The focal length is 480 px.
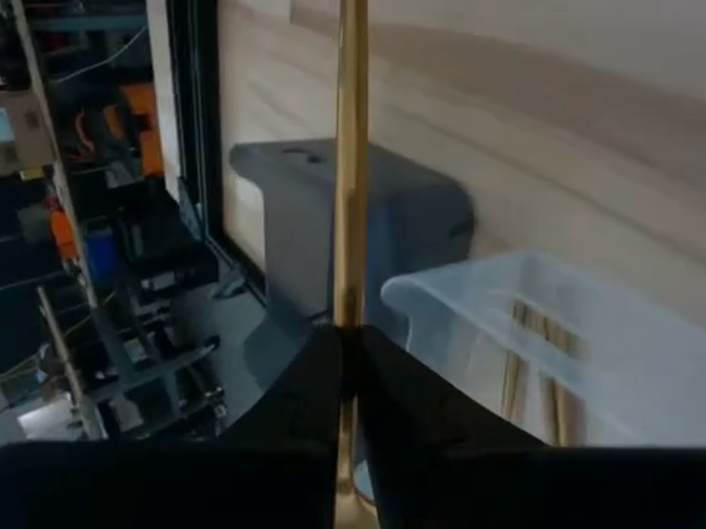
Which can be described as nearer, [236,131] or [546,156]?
[546,156]

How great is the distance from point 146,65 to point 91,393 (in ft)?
7.014

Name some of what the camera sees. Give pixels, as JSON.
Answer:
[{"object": "gold utensil", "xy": [350, 147]}]

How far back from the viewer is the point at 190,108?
489 millimetres

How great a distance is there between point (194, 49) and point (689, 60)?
0.396m

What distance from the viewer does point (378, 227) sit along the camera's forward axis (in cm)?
22.0

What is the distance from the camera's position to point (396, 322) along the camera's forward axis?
239 mm

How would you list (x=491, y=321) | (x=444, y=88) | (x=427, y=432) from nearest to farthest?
(x=427, y=432)
(x=491, y=321)
(x=444, y=88)

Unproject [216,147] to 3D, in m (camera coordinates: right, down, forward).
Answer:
(-0.143, -0.122, 0.489)

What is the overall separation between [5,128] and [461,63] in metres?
2.372

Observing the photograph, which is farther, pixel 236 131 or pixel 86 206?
pixel 86 206

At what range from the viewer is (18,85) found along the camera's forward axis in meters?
2.015

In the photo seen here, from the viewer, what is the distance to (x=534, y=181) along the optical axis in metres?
0.231

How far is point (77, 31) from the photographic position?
227.2 centimetres

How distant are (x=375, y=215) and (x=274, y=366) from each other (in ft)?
0.668

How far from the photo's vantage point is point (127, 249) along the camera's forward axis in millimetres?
2633

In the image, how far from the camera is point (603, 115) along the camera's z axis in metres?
0.199

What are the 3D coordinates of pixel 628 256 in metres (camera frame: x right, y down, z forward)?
(0.114, -0.003, 0.207)
